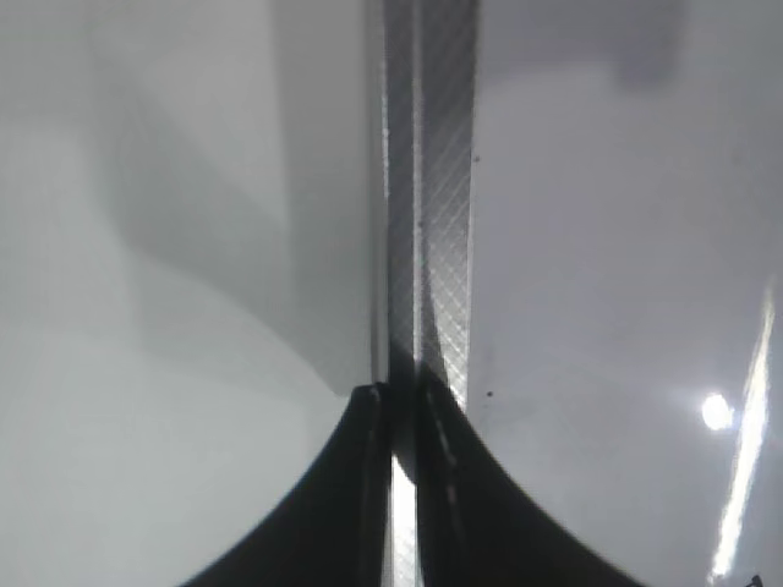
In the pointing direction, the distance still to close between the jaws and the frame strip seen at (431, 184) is 2.2 centimetres.
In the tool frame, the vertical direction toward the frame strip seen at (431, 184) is up.
